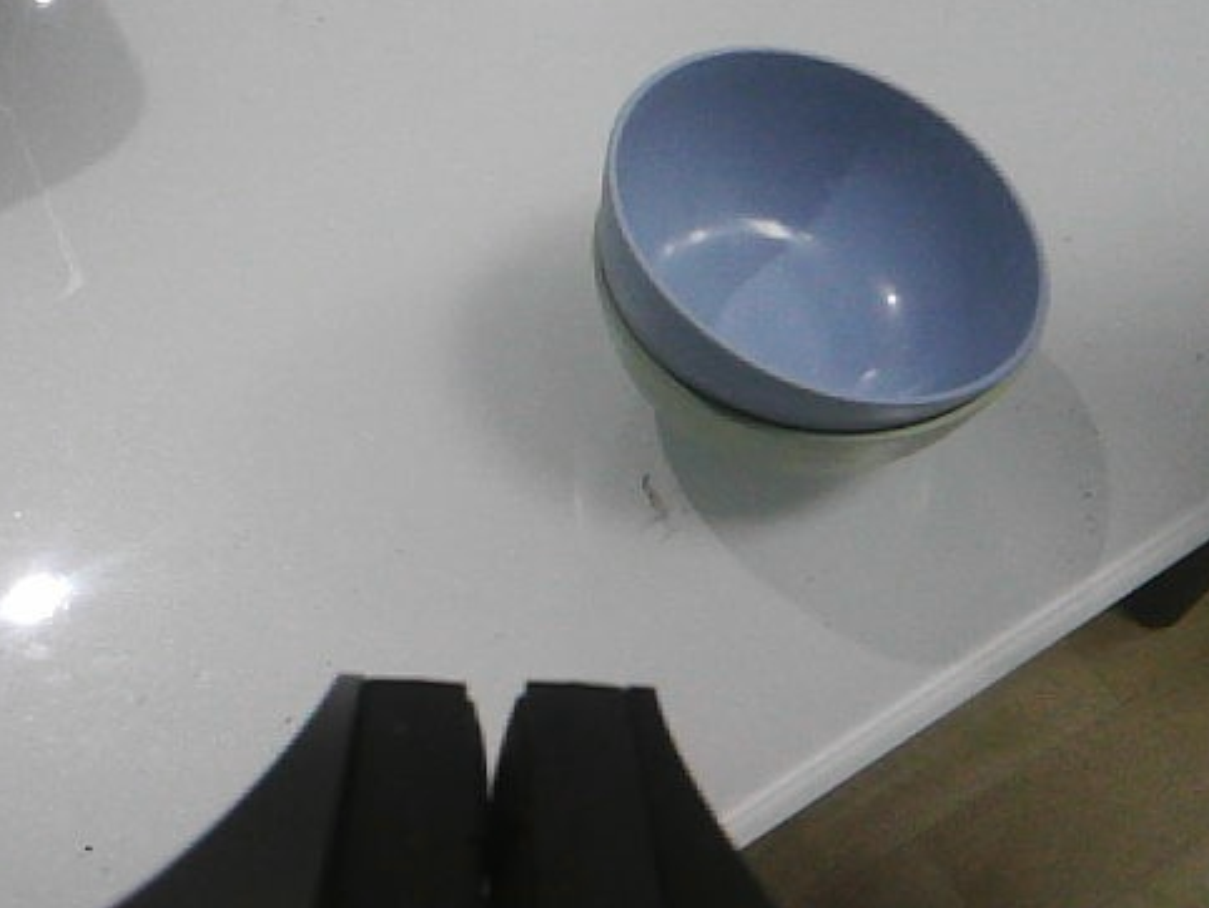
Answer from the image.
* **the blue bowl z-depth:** 411mm
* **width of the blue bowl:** 132mm
